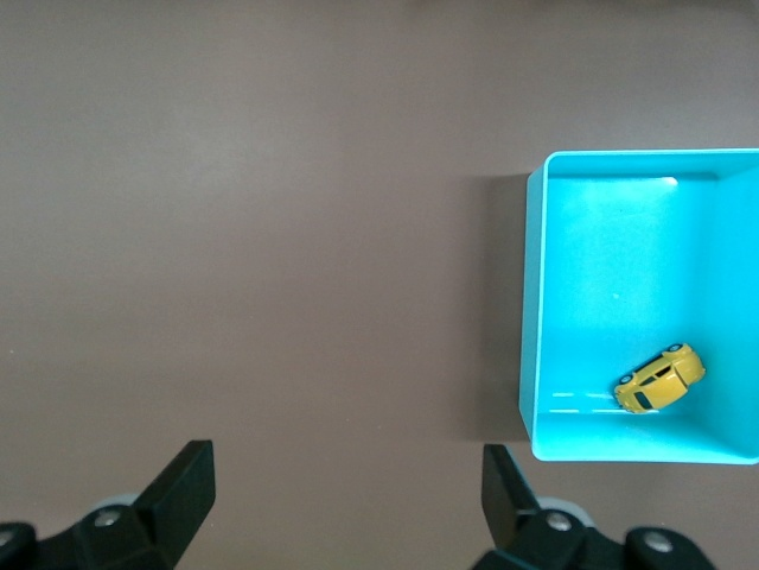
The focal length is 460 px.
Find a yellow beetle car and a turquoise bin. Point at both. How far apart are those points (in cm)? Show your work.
Yellow beetle car: at (659, 380), depth ~ 53.9 cm
Turquoise bin: at (642, 248), depth ~ 55.1 cm
Gap in the image plane ~ 15.8 cm
Depth gap = 55.1 - 53.9 = 1.2 cm
Distance = sqrt(gap in the image plane**2 + depth gap**2) = sqrt(15.8**2 + 1.2**2) = 15.8 cm
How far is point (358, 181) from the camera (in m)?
0.558
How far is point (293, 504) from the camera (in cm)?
62.1
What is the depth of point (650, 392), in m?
0.543
